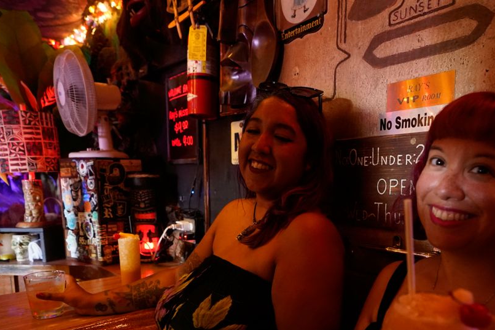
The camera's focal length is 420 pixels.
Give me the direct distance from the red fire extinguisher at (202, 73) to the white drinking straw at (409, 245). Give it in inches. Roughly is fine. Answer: 41 inches.
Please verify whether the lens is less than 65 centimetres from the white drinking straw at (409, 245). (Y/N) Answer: Y.
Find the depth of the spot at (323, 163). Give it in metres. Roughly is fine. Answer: 0.79 metres.
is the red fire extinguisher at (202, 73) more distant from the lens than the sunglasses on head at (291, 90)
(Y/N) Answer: Y.
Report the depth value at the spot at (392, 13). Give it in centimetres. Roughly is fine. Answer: 81 centimetres.
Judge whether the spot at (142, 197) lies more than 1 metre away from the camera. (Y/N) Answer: Y.
